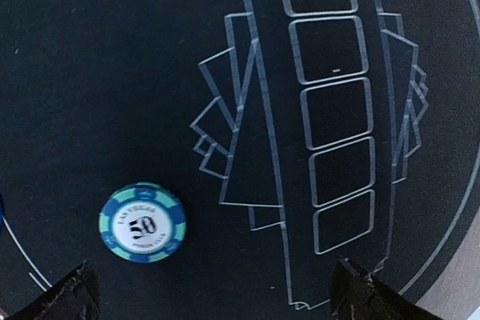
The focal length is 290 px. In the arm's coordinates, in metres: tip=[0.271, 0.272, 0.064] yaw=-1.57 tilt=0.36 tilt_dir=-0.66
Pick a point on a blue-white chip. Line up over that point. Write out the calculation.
Blue-white chip: pixel (142, 217)
Where the gripper would land: (195, 224)
Gap right in the picture ≈ -0.026 m
Gap up in the picture ≈ 0.010 m
Picture right, in the arm's axes = (cos(yaw), sin(yaw)) = (cos(-1.57), sin(-1.57)) = (0.001, -1.000)
Picture up, in the arm's axes = (-sin(yaw), cos(yaw)) = (1.000, 0.001)
Move = gap right · picture right + gap up · picture up = -0.026 · (0.001, -1.000) + 0.010 · (1.000, 0.001) = (0.010, 0.026) m
New position = tip + move = (0.271, 0.272) + (0.010, 0.026) = (0.281, 0.298) m
Length of the move = √(0.010² + 0.026²) = 0.028 m
Lined up to begin with (within 0.02 m)? 0.028 ≥ 0.02, so no
